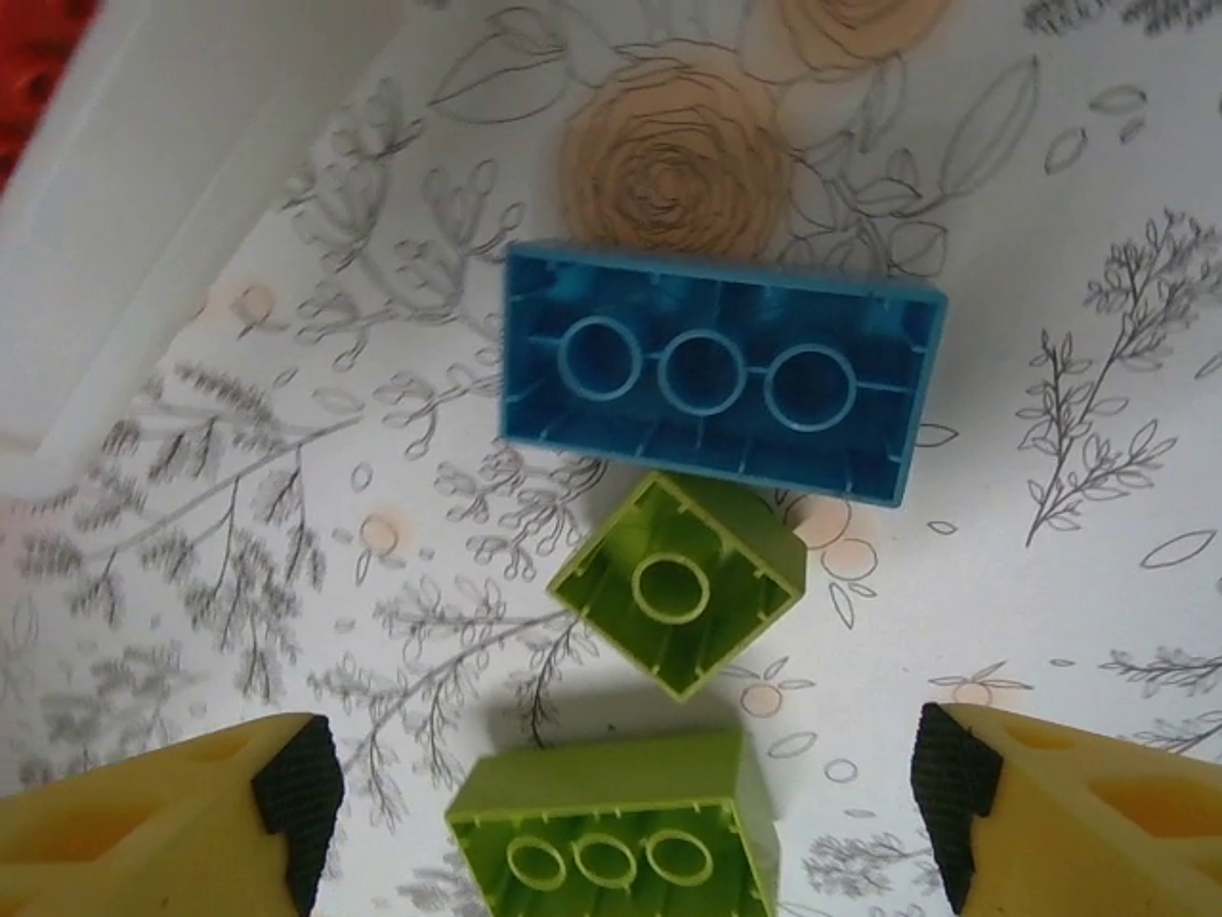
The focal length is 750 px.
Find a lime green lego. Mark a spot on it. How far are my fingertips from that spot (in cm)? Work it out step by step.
Where the fingertips would meet: pixel (626, 742), depth ≈ 9.3 cm
Lime green lego: pixel (646, 826), depth ≈ 15.0 cm
Ahead = object depth − fingertip depth = 15.0 − 9.3 = 5.7 cm
Right of the fingertips ≈ 0.5 cm
Down from the fingertips ≈ 3.9 cm
Straight-line distance = √(ahead² + right² + down²) = √(5.7² + 0.5² + 3.9²) = 6.9 cm
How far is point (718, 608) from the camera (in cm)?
13.6
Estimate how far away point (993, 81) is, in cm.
10.9
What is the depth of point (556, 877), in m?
0.156
